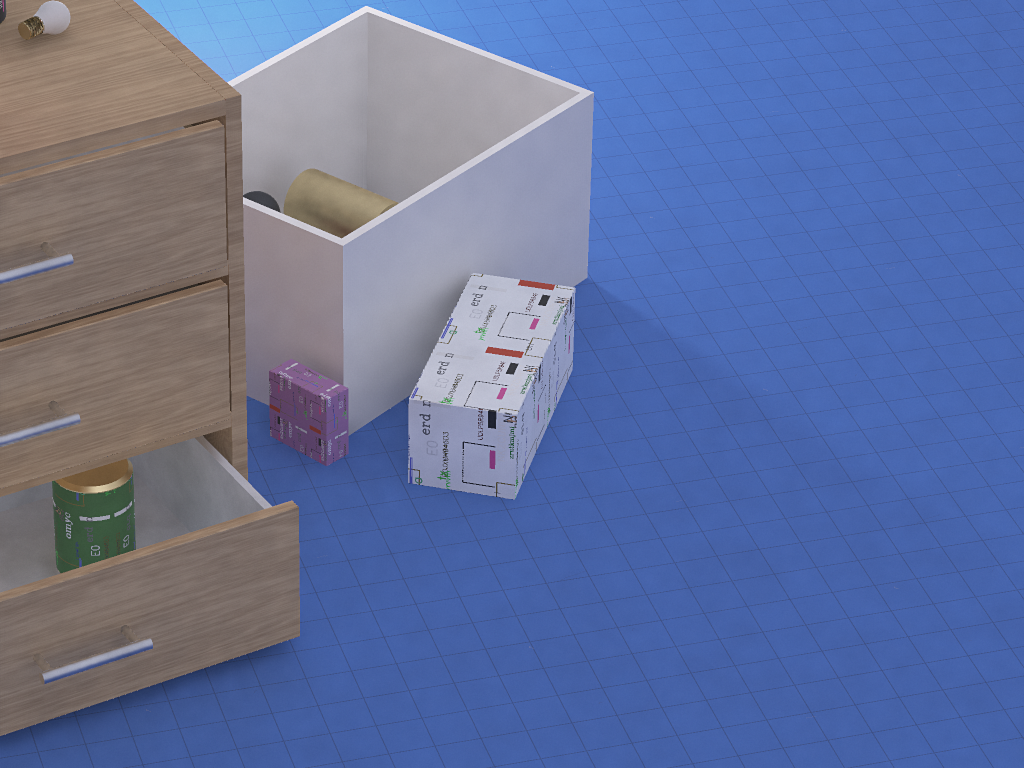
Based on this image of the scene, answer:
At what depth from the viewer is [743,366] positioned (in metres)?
4.096

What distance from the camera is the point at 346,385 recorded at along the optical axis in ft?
12.921

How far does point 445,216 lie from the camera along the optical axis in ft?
13.045

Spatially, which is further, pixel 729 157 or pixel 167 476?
pixel 729 157

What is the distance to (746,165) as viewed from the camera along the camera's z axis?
175.08 inches

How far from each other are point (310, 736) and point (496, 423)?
1.387 ft

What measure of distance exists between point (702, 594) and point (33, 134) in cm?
77.8

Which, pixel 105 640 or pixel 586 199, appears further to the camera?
pixel 586 199

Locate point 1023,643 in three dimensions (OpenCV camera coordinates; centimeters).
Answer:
(46.8, 23.8, 370.3)

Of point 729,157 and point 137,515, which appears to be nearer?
point 137,515

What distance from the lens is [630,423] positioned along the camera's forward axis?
400.2 centimetres

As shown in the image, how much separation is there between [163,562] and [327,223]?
28.29 inches

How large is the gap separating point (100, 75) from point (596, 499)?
680mm

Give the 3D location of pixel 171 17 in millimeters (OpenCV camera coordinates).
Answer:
(-397, -427, 4716)

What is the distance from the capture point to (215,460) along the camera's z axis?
3695mm

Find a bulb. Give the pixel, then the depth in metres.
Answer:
(46, 20), 3.579 metres

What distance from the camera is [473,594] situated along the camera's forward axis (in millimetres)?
3750

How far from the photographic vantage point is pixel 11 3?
11.975ft
